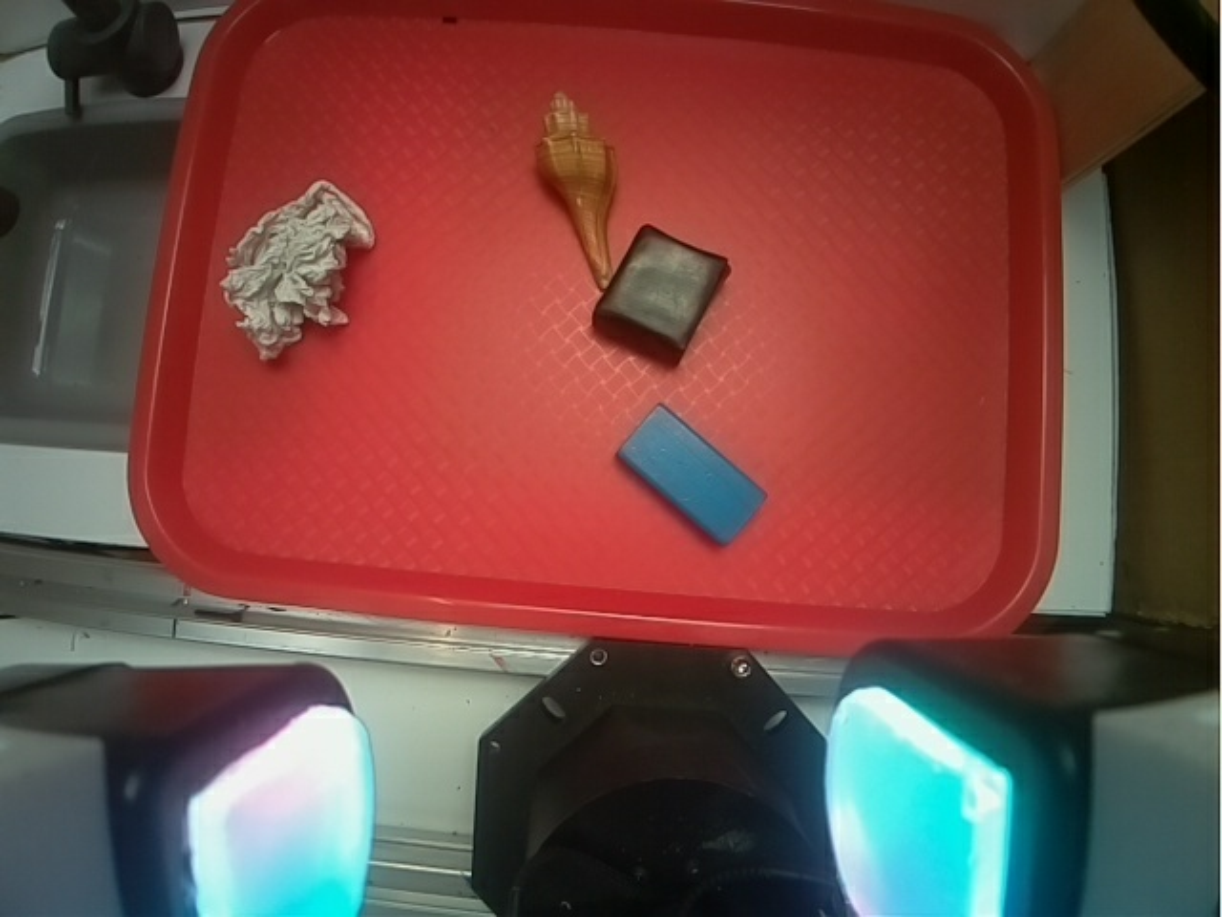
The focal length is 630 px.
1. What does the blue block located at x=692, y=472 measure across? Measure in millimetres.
The blue block located at x=692, y=472: about 31 millimetres.
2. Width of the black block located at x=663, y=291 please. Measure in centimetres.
Something like 4.3 centimetres.
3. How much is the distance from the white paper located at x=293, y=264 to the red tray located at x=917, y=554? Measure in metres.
Just about 0.314 metres.
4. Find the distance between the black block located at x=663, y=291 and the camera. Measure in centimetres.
Looks like 27.7 centimetres.
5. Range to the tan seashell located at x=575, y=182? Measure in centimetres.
About 28.4 centimetres.
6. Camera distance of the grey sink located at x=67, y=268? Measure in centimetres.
31.2 centimetres.
